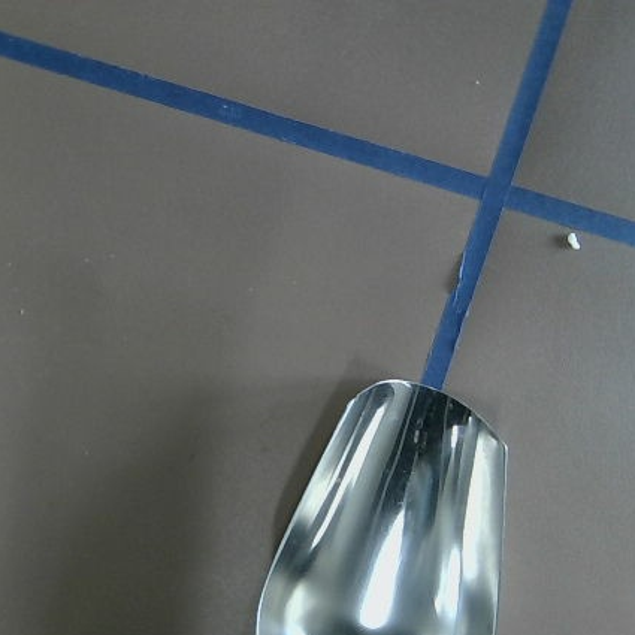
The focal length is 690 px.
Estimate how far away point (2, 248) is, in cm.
31.0
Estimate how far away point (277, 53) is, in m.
0.299
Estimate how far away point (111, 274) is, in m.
0.310
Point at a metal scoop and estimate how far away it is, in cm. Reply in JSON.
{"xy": [381, 596], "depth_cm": 29.5}
